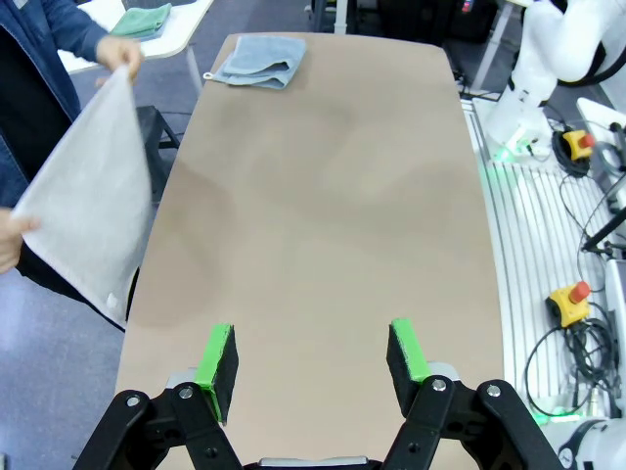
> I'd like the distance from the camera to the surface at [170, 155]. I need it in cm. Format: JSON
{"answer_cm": 175.3}
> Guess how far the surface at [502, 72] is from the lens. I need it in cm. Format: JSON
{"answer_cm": 219.2}
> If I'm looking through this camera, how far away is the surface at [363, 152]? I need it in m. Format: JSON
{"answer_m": 0.658}
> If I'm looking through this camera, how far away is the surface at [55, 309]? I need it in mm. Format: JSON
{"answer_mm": 1393}
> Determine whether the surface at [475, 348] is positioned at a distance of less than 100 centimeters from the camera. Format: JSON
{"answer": true}
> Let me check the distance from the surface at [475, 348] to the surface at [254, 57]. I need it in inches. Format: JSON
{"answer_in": 30.5}
